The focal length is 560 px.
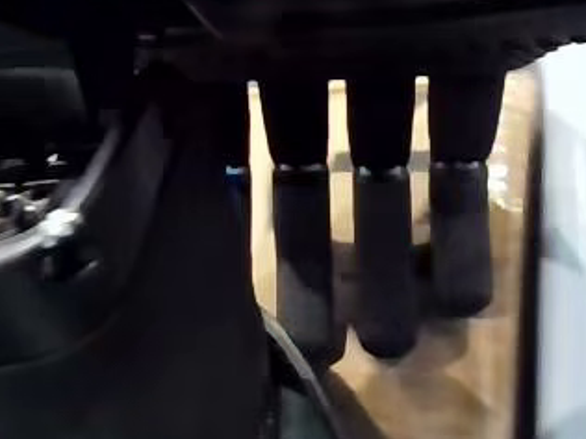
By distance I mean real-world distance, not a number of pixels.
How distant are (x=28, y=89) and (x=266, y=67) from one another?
0.095 ft

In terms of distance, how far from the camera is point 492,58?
75 mm

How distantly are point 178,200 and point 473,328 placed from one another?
0.315 ft

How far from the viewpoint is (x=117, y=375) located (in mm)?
59

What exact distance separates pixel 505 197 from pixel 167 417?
0.370 feet

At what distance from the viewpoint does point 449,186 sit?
12.3cm

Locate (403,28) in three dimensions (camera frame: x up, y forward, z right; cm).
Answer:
(2.2, 6.3, 1.3)

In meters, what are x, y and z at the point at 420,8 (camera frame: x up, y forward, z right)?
(0.022, 0.056, 0.013)

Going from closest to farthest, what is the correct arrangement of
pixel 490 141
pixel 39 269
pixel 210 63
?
pixel 39 269 → pixel 210 63 → pixel 490 141

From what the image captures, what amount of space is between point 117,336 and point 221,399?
0.024m

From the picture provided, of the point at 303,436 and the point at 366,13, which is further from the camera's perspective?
the point at 303,436

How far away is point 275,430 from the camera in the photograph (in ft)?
0.334

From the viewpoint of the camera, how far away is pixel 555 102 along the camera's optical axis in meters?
0.149

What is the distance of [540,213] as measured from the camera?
0.144 meters

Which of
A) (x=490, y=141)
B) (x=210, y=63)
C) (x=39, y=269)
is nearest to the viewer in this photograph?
(x=39, y=269)

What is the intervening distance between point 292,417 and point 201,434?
0.068 metres

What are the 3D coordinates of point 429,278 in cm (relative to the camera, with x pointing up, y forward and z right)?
(-1.5, 14.3, 3.4)

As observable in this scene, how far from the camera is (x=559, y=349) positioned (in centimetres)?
12.6

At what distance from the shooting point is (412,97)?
0.112 metres

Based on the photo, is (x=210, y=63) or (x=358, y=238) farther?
(x=358, y=238)

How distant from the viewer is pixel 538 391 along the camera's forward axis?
0.129m

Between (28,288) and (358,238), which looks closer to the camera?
(28,288)
